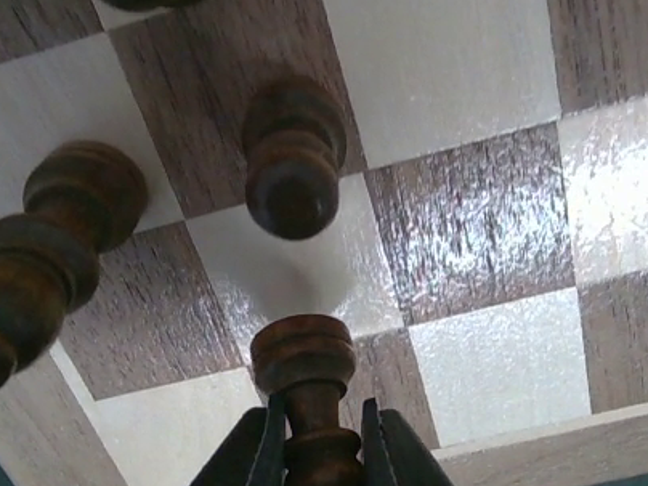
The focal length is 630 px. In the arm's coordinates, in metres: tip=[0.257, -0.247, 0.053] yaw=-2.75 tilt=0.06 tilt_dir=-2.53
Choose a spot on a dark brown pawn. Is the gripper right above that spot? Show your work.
Dark brown pawn: at (32, 273)
Spot straight below the gripper: (326, 439)
Offset right in the image ≈ -0.033 m
Offset up in the image ≈ 0.036 m
Image right, in the arm's axes = (cos(yaw), sin(yaw)) = (cos(-2.75), sin(-2.75)) = (-0.924, -0.382)
Image up, in the arm's axes = (-sin(yaw), cos(yaw)) = (0.382, -0.924)
Move = offset right × image right + offset up × image up = -0.033 × (-0.924, -0.382) + 0.036 × (0.382, -0.924) = (0.044, -0.021) m
Target = tip + move = (0.257, -0.247) + (0.044, -0.021) = (0.301, -0.268) m
Distance to move = √(0.044² + (-0.021)²) = 0.049 m
Lined up (within 0.02 m)? 0.049 ≥ 0.02, so no
